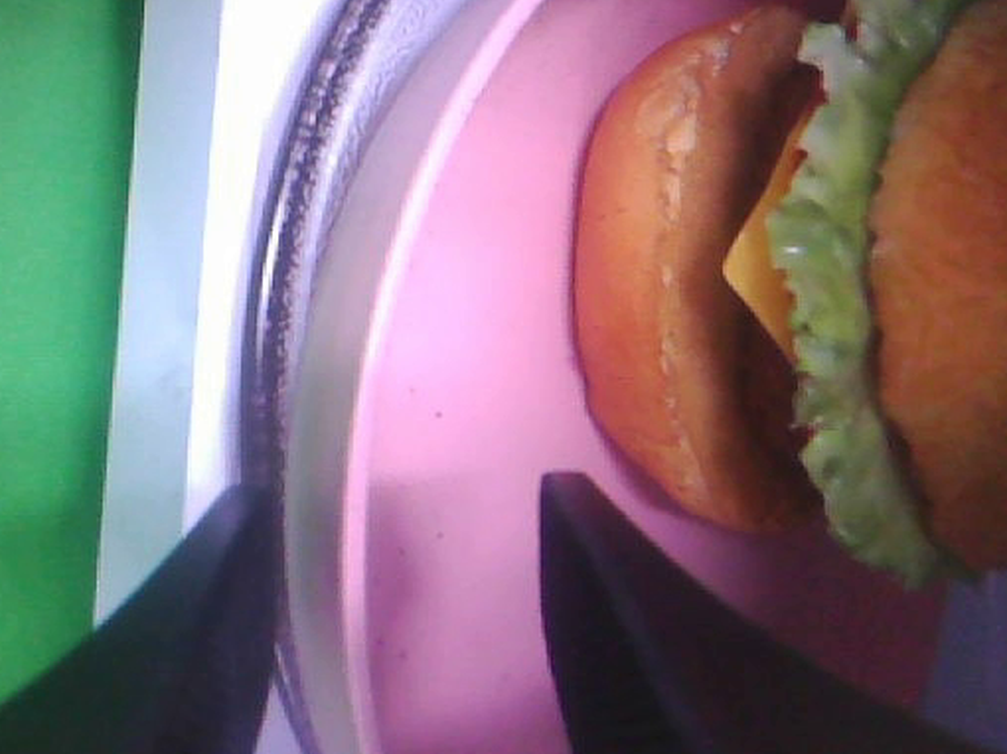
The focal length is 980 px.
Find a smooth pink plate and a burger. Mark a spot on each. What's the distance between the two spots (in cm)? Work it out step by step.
Smooth pink plate: pixel (459, 346), depth: about 17.9 cm
Burger: pixel (814, 247), depth: about 15.7 cm
Offset in the image plane: about 5.7 cm
Depth offset = 17.9 - 15.7 = 2.2 cm
Distance = sqrt(offset in the image plane^2 + depth offset^2) = sqrt(5.7^2 + 2.2^2) = 6.1 cm
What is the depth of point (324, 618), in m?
0.130
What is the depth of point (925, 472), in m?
0.165
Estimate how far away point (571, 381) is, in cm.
20.2
